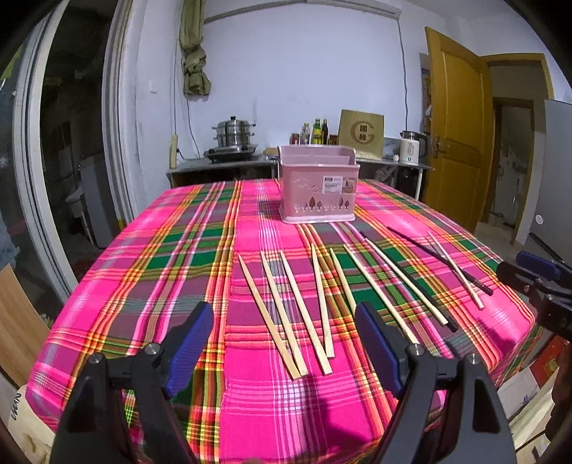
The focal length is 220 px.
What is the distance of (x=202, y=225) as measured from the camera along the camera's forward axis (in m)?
0.40

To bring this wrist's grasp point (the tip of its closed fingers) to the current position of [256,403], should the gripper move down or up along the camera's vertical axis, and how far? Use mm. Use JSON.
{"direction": "down", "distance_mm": 82}

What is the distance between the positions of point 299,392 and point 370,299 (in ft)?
0.44

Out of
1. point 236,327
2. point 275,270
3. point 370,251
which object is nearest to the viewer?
point 236,327

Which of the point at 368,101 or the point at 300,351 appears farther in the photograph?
the point at 368,101

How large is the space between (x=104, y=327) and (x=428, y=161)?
183.9 cm

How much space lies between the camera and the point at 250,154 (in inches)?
50.60

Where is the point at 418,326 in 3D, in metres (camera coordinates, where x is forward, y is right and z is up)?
(0.186, 0.140, -0.084)

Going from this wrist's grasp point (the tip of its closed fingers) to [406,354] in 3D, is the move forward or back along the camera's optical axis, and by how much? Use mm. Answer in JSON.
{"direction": "back", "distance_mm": 64}

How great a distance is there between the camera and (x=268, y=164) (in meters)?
1.28

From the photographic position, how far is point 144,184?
1.05 m

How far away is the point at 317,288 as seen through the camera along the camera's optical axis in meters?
0.25

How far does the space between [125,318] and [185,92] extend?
1.80 m

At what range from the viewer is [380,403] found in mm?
123

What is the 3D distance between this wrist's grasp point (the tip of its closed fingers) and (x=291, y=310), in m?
0.10

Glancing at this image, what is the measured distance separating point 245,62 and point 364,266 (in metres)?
1.85

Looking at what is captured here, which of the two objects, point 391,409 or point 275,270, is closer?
point 391,409

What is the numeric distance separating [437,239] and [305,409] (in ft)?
1.25

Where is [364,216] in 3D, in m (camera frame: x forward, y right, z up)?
(0.439, 0.171, 0.061)

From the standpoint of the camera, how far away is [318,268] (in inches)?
10.97

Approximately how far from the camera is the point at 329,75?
134.7 centimetres

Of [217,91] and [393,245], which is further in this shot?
[217,91]

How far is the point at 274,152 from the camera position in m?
1.31

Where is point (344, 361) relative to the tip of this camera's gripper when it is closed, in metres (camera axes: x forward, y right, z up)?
(0.032, 0.052, -0.064)

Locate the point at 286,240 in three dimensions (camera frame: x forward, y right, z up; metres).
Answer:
(0.348, 0.005, 0.007)

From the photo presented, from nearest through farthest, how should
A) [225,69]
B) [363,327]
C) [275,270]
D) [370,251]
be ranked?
[363,327]
[275,270]
[370,251]
[225,69]

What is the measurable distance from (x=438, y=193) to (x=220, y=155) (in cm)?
164.7
